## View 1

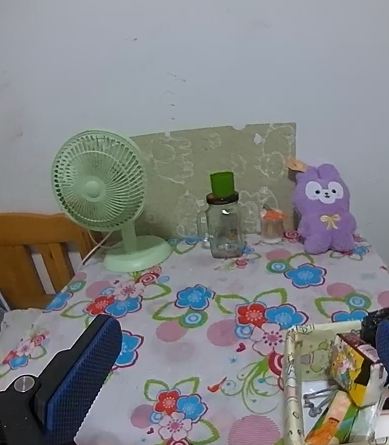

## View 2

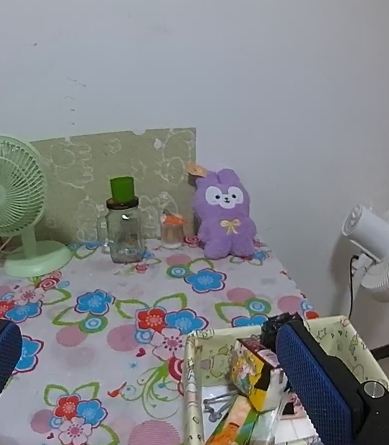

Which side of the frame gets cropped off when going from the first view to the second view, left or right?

Left

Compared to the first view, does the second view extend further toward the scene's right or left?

Right

